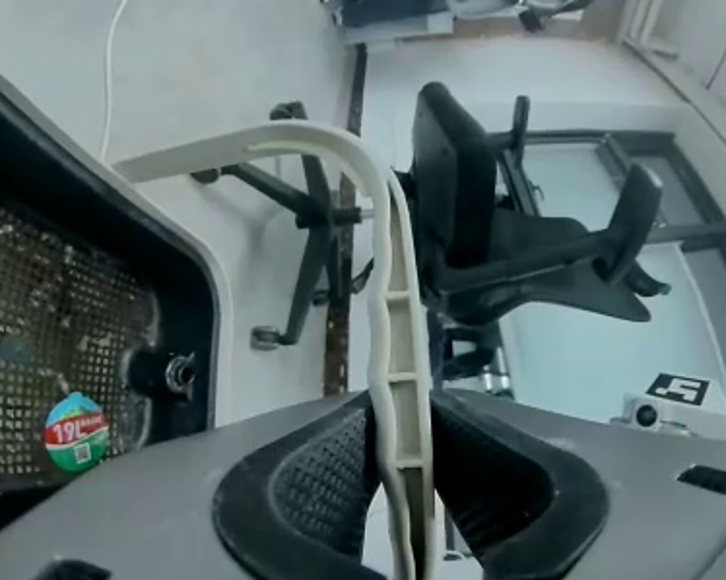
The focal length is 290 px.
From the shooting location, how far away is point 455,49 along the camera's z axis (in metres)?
1.873

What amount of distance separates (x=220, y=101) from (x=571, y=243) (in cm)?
75.4

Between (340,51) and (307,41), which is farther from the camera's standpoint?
(340,51)

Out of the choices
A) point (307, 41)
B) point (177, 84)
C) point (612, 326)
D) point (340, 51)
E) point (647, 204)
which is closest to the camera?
point (647, 204)

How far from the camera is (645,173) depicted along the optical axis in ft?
1.033

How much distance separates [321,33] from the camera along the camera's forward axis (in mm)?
1154

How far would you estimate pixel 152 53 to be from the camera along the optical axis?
33.0 centimetres

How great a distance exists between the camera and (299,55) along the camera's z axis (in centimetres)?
91.3

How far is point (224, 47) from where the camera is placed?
0.497 meters

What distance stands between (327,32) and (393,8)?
42.7 cm

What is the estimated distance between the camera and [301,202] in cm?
64.6

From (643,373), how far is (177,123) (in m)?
1.943

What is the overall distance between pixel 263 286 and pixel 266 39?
2.349 ft

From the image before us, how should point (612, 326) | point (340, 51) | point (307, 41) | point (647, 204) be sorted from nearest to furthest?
point (647, 204), point (307, 41), point (612, 326), point (340, 51)

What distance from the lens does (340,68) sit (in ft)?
4.987

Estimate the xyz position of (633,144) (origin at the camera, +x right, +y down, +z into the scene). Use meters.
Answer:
(2.076, -1.074, 1.533)

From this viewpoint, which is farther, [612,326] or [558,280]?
[612,326]

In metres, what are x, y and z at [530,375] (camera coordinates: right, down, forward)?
(0.770, 0.419, 1.234)

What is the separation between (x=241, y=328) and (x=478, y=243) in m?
0.511

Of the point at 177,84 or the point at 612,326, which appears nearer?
the point at 177,84

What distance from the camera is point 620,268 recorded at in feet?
1.360

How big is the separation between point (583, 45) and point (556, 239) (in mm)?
2594

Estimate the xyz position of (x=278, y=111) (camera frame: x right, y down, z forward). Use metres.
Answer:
(-0.246, -0.488, 0.717)
